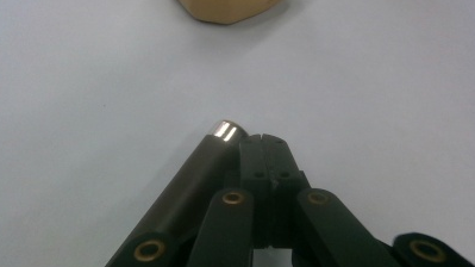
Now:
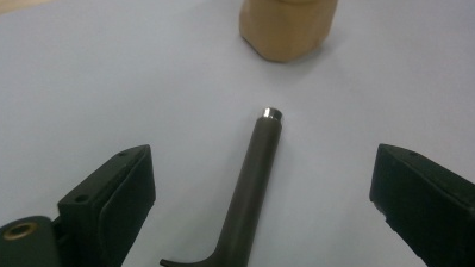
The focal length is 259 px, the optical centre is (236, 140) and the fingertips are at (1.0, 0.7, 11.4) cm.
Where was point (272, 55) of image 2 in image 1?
[207, 16]
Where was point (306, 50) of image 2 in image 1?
[262, 7]
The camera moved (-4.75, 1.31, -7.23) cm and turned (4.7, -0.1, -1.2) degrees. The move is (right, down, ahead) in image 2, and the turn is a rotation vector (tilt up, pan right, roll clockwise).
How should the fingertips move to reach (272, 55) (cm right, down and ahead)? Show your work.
Match in image 1: (207, 16)
Lens distortion: small
With the camera's turn undone = (207, 16) rotated by (-4.7, 0.1, 1.2) degrees = (211, 41)
Parallax in x = 211 - 272 = -61 px
Pixels from centre = 211 - 236 = -25 px
Depth = (focal length · move right - pixels from centre · move ahead) / parallax = (259 · (-4.75) - (-25) · (-7.23)) / (-61) = (-1230.25 - 180.75) / (-61) = -1411 / (-61) = 23.1 cm
Right of the camera = (x - centre x) · depth / focal length = (272 - 236) · 23.1 / 259 = 3.2 cm
Down from the camera = (y - centre y) · depth / focal length = (55 - 140) · 23.1 / 259 = -7.6 cm
Offset = (right, down, depth) - fingertips = (3.2, -7.6, 23.1) - (1.0, 0.7, 11.4) = (2.2, -8.3, 11.7) cm
Between the fingers? no
